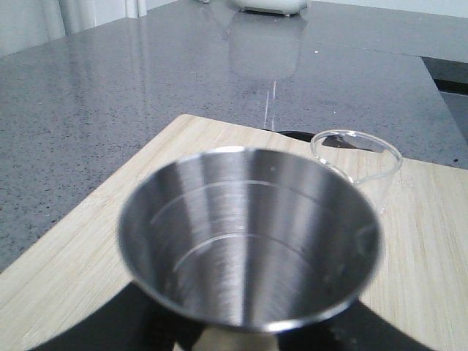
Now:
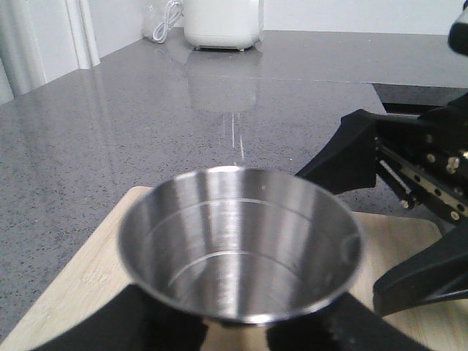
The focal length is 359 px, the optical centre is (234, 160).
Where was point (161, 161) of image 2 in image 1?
[197, 109]
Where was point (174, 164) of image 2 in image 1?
[209, 112]
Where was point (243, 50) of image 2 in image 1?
[289, 15]
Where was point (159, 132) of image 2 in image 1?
[198, 83]
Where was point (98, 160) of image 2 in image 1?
[138, 101]
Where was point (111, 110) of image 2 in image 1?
[153, 59]
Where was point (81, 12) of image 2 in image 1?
out of view
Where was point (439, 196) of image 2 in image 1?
out of view
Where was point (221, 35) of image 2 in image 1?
out of view
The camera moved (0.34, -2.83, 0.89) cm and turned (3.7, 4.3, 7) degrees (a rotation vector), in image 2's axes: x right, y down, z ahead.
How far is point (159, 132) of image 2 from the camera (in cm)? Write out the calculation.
Same point in image 1: (198, 83)
Lens distortion: small
With the camera's turn undone = (198, 83) rotated by (-3.7, -4.3, -7) degrees = (163, 113)
Parallax in y = 113 − 132 = -19 px
Pixels from centre = 113 − 160 = -47 px
Depth = (focal length × move down − pixels from centre × move ahead) / parallax = (359 × (-2.83) − (-47) × 0.89) / (-19) = (-1015.97 − (-41.83)) / (-19) = -974.14 / (-19) = 51.3 cm
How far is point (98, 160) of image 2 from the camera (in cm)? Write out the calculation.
Same point in image 1: (138, 101)
Lens distortion: small
With the camera's turn undone = (138, 101) rotated by (-3.7, -4.3, -7) degrees = (104, 137)
Parallax in y = 137 − 160 = -23 px
Pixels from centre = 137 − 160 = -23 px
Depth = (focal length × move down − pixels from centre × move ahead) / parallax = (359 × (-2.83) − (-23) × 0.89) / (-23) = (-1015.97 − (-20.47)) / (-23) = -995.5 / (-23) = 43.3 cm
